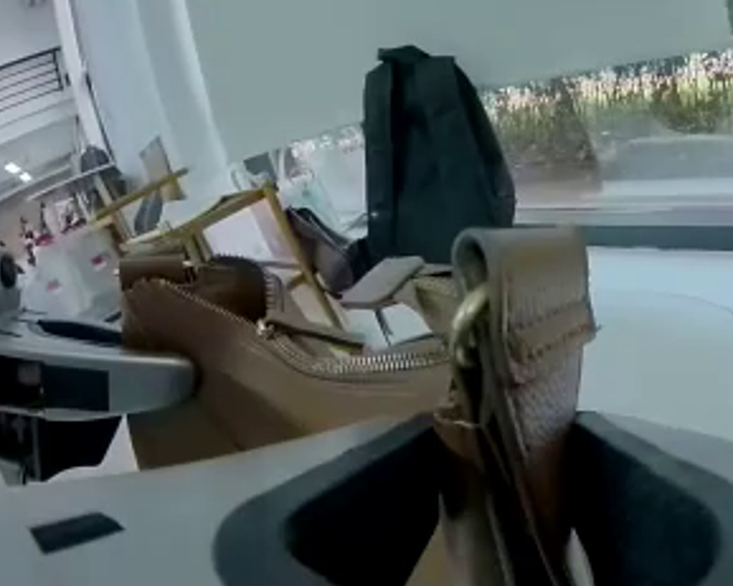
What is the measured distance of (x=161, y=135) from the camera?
5.540 ft

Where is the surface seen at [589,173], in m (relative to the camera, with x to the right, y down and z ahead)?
(0.628, -0.339, 0.934)

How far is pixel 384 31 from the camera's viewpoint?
73.4 cm

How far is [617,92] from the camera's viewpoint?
77.4 centimetres

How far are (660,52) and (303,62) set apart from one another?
896mm

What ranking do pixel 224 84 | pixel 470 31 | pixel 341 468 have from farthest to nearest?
pixel 224 84 > pixel 470 31 > pixel 341 468

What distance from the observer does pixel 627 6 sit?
0.377 meters

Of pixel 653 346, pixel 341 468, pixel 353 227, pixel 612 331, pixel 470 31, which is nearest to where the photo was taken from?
pixel 341 468

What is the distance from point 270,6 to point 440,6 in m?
0.615

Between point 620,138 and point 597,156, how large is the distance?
0.087 m

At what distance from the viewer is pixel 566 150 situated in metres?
0.948

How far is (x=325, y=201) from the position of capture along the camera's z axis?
116.6cm

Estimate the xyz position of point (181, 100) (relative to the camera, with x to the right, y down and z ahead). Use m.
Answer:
(-0.797, -0.729, 1.489)

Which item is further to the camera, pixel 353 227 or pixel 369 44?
pixel 353 227

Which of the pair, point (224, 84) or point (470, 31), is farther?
point (224, 84)

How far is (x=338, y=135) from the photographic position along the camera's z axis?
3.700 feet

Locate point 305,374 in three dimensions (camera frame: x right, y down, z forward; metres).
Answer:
(-0.026, 0.034, 0.172)

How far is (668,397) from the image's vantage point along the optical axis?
299 millimetres

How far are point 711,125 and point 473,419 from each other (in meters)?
1.062

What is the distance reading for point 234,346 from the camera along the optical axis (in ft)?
0.636

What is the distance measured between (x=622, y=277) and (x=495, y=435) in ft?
2.141
